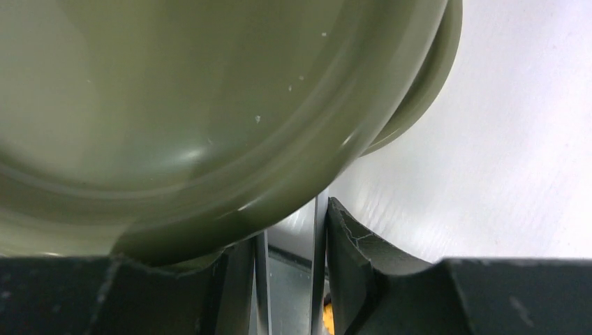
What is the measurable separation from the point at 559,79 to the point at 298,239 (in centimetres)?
18.7

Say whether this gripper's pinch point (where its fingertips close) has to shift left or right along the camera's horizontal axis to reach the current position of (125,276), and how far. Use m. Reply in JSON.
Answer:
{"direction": "left", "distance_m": 0.019}

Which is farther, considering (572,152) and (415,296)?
(572,152)

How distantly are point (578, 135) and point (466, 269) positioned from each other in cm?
21.4

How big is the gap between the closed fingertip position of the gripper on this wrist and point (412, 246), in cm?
9.9

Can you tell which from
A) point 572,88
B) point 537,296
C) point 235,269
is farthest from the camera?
point 572,88

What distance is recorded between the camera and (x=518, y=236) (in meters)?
0.19

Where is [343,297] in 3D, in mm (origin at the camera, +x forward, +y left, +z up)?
(92, -15, -39)

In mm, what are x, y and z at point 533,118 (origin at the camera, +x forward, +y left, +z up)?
(182, -146, 30)

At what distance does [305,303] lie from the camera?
0.684ft

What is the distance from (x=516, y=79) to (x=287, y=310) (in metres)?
0.21

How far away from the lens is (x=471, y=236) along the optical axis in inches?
7.61

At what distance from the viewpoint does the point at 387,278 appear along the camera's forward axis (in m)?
0.05

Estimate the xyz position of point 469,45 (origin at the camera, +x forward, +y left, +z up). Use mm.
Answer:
(181, -106, 75)

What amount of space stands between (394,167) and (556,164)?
0.10 meters

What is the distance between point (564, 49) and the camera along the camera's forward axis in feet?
0.58

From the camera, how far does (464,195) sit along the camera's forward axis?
191mm

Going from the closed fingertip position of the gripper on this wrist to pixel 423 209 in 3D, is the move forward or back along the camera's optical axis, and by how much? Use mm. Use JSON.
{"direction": "forward", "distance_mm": 45}

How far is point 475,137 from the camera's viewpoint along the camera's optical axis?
0.19 m

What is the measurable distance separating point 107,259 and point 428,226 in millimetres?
196

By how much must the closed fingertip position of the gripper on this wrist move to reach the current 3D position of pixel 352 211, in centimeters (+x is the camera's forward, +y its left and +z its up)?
(5.0, -4.0, -1.2)

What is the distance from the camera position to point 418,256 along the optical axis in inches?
7.79

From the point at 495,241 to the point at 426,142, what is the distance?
0.08 meters

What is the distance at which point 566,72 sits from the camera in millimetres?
178

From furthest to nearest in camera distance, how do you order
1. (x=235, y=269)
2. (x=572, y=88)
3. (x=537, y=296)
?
(x=572, y=88)
(x=235, y=269)
(x=537, y=296)

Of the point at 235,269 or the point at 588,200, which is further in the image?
the point at 588,200

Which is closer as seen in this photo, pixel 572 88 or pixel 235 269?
pixel 235 269
